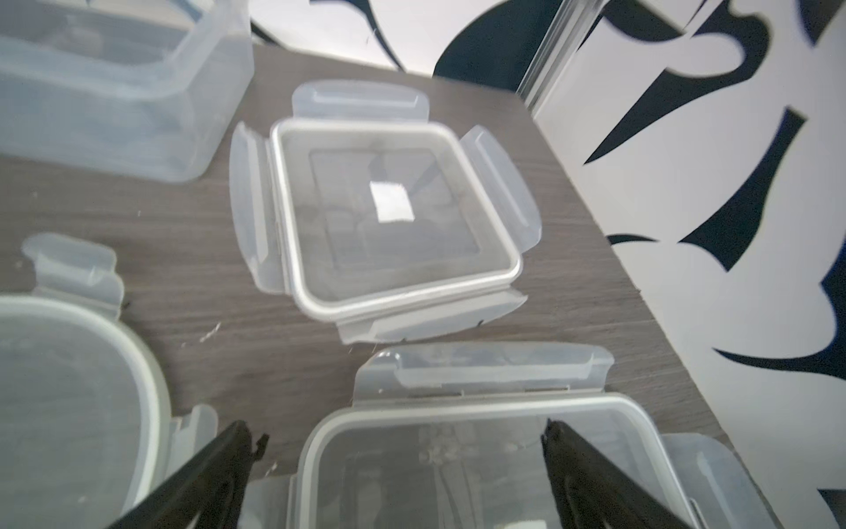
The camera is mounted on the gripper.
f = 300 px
is it lined up with the white sticker at (389, 193) within 20 millimeters or not
(Y/N) Answer: N
How much further along its pointing direction must the tool tip go to reach the level of the white sticker at (389, 193)? I need it in mm. Answer: Approximately 172 millimeters
